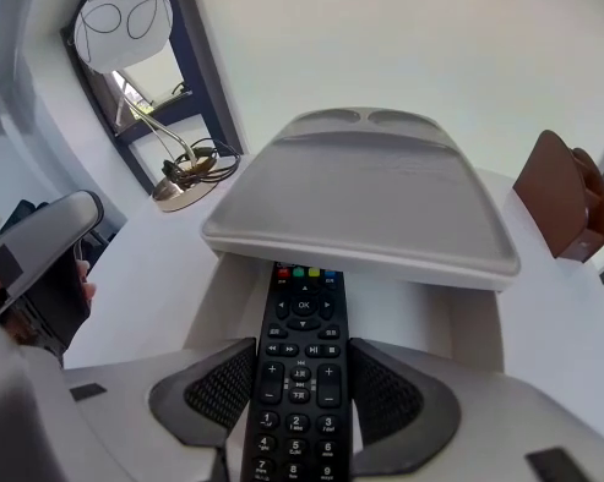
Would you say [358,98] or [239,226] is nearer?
[239,226]

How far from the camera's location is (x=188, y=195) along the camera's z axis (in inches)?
11.32

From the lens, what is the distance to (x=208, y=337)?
4.21 inches

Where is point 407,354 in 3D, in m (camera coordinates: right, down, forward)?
(0.051, 0.054, 0.072)

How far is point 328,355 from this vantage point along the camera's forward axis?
3.66 inches

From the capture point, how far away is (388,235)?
89mm

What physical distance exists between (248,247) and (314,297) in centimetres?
5.1

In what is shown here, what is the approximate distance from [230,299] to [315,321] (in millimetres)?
63

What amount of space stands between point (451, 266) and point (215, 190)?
34.0 cm

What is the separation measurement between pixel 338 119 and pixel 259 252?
203 millimetres

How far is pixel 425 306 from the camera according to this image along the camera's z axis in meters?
0.122

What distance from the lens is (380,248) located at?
0.271 ft

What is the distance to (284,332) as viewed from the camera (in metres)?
0.102

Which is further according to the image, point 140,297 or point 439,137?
point 140,297

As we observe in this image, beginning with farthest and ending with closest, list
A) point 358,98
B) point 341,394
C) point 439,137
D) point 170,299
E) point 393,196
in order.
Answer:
1. point 358,98
2. point 170,299
3. point 439,137
4. point 393,196
5. point 341,394

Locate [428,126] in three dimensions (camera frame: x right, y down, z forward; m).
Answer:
(0.148, -0.138, 0.176)

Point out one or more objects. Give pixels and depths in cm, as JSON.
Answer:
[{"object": "remote control", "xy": [297, 417], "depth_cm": 7.1}]

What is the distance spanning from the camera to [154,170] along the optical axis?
1.036 metres
